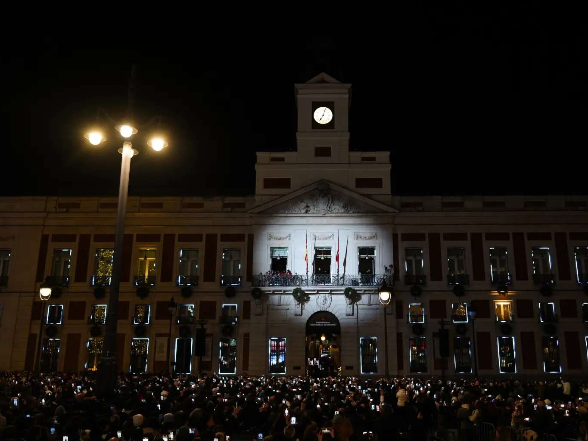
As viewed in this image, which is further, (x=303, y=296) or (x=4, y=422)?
(x=303, y=296)

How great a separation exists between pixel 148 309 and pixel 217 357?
6.37 meters

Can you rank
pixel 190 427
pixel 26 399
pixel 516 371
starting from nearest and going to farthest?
pixel 190 427
pixel 26 399
pixel 516 371

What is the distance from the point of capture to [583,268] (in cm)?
4106

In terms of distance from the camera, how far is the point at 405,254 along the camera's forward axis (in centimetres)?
4225

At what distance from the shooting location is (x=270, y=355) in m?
40.2

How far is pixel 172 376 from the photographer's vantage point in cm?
3030

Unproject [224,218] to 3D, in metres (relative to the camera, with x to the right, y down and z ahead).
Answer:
(-5.37, -0.18, 43.93)

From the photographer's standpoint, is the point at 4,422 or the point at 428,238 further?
the point at 428,238

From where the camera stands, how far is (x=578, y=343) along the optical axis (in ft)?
129

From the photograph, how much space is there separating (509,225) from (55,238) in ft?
115

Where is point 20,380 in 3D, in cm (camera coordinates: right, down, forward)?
(-1167, 685, 2488)

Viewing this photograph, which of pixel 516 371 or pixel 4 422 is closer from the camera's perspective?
pixel 4 422

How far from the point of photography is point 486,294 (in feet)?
134

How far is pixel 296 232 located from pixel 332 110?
1063 centimetres

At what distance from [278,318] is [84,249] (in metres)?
16.0

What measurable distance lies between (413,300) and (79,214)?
26507mm

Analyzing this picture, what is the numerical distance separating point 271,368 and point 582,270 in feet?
80.0

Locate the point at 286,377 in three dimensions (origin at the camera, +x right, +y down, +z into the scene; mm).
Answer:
(-463, 9872, 35241)

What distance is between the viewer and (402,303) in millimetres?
40749

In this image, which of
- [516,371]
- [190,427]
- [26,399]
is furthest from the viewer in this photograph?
[516,371]

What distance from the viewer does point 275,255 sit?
42704 mm

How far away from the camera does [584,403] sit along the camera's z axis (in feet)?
49.0
